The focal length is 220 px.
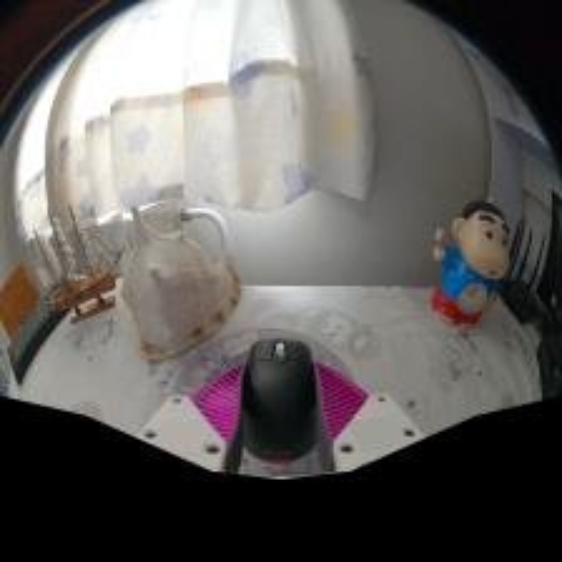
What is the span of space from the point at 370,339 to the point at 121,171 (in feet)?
2.25

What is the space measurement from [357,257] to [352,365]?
0.42 metres

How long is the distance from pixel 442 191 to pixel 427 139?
0.526ft

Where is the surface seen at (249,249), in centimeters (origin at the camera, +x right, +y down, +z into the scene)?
(-9.4, -9.1, 64.6)

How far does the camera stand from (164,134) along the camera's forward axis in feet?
1.39

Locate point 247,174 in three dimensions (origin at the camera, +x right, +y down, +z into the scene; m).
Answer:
(-0.069, -0.214, 0.405)

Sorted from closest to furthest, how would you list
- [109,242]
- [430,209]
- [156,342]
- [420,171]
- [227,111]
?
[156,342], [109,242], [227,111], [420,171], [430,209]

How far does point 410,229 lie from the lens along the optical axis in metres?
0.54

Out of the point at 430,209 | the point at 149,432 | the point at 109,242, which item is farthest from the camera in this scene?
the point at 430,209

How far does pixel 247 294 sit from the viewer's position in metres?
0.39

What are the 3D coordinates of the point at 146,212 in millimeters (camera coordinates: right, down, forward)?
(-370, -188, 500)

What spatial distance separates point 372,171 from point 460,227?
0.23 m

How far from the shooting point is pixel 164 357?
261 millimetres

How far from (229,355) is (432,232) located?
633 mm

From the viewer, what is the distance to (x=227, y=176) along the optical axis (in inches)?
16.95

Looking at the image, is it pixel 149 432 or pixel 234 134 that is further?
pixel 234 134

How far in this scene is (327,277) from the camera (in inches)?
26.29

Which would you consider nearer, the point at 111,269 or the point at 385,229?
the point at 111,269

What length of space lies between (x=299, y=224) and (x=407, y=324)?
39.1 cm

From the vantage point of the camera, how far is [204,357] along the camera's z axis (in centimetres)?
27.2

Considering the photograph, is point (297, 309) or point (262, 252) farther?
point (262, 252)

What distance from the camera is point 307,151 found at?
1.466 ft

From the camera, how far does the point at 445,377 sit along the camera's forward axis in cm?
22.1
